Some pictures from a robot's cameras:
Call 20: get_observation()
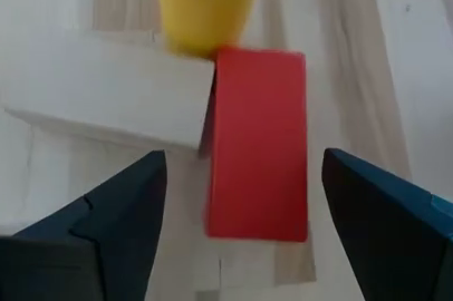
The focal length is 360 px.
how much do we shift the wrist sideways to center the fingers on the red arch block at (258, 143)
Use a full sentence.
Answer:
Relative to the jaws, the side-to-side position of the red arch block at (258, 143) is 0.4 cm right.
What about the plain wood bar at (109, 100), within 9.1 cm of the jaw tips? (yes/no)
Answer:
yes
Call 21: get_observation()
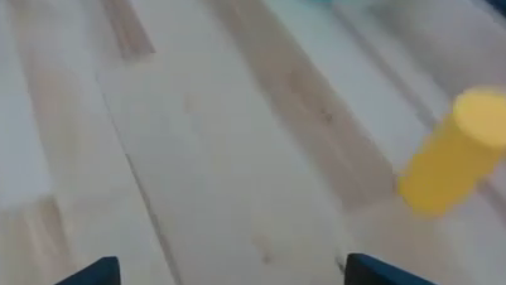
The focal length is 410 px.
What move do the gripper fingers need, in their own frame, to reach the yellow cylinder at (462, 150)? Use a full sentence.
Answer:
For the tool tip to get to the yellow cylinder at (462, 150), move it 10.0 cm right, 1.9 cm up and 6.8 cm forward.
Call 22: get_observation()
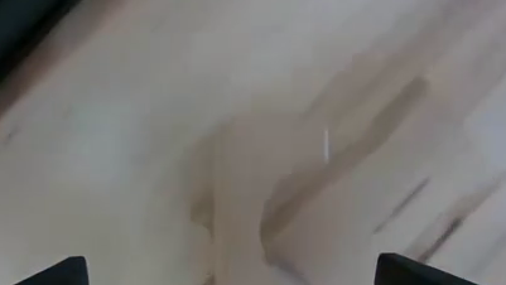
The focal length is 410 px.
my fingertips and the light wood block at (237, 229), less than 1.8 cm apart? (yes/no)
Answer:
no
